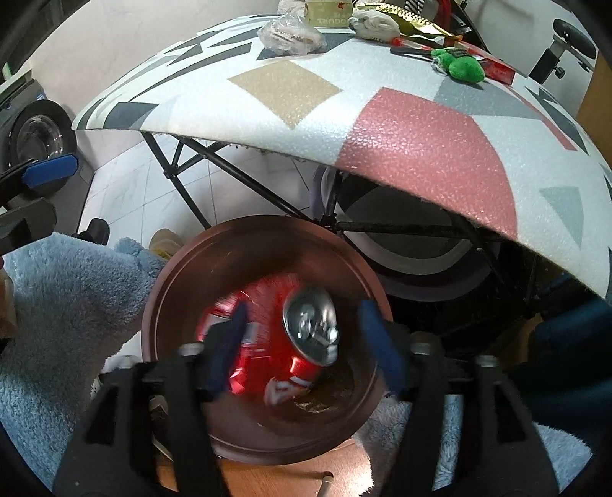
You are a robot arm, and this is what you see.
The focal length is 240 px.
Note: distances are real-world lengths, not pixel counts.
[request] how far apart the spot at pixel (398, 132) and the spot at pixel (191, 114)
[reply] Looks like 12.0 centimetres.
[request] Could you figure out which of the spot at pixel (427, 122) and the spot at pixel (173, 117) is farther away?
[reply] The spot at pixel (173, 117) is further.
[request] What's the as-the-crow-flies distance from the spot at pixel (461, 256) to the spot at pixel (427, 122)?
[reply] It comes to 36.1 centimetres.
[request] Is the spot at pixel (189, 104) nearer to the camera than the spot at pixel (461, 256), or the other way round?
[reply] The spot at pixel (189, 104) is in front.
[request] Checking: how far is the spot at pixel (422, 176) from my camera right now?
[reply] Somewhere near 8.3 centimetres.
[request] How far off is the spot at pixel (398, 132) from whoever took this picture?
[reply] The camera is 8.9 centimetres from the spot at pixel (398, 132).
